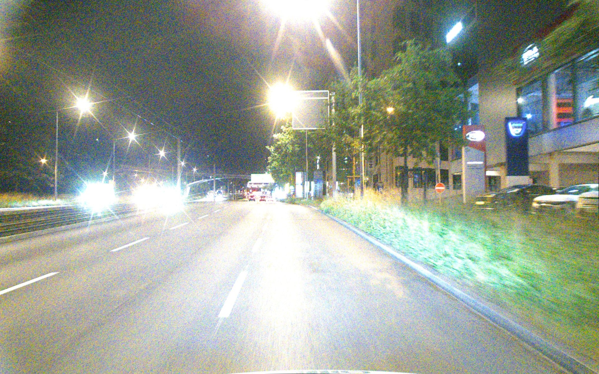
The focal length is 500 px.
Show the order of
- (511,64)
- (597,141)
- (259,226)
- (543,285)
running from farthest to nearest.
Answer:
(597,141), (259,226), (511,64), (543,285)

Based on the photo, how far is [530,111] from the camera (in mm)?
28007

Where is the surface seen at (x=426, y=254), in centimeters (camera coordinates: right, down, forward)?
(239, 133, 989)

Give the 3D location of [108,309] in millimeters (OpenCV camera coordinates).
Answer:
(-2418, 1477, 6206)

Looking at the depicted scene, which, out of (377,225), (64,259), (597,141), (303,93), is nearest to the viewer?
(64,259)

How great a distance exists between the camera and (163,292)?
7.21 m

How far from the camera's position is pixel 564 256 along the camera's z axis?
637 cm

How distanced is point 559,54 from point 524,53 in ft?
1.88

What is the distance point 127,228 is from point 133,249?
19.1 feet

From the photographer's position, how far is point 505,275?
6767mm

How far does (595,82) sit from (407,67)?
7.75 m

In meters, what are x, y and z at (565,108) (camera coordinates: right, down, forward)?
(12.68, -3.48, 24.49)

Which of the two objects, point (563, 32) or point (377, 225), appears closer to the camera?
point (563, 32)

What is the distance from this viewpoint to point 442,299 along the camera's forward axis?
7043 mm

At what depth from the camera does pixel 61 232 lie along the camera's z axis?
15639 millimetres

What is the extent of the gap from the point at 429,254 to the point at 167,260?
5335mm

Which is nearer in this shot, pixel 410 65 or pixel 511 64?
pixel 511 64

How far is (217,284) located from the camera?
25.9 ft

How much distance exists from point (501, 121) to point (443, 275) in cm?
2589

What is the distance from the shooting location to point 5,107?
64.1m

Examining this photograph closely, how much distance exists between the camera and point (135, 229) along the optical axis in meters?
17.1

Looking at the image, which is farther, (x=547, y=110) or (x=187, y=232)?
(x=547, y=110)

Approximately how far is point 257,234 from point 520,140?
16.7 meters
